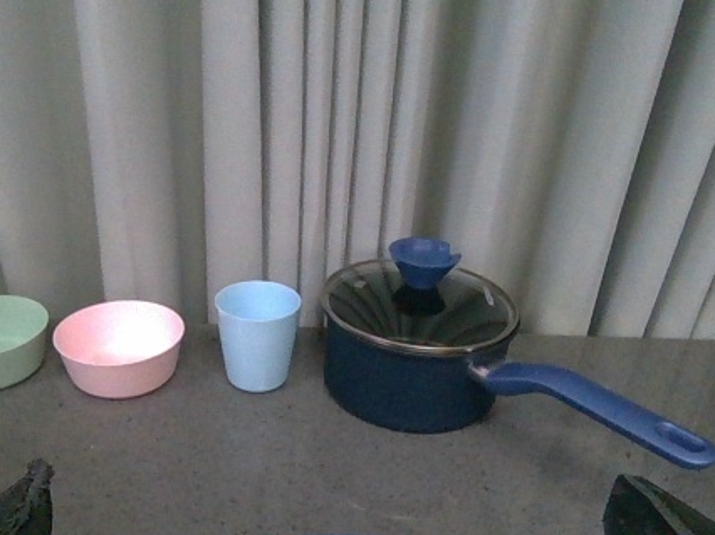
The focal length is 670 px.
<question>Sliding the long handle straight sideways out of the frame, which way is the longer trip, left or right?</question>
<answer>left</answer>
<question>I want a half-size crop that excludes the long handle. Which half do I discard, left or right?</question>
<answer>right</answer>
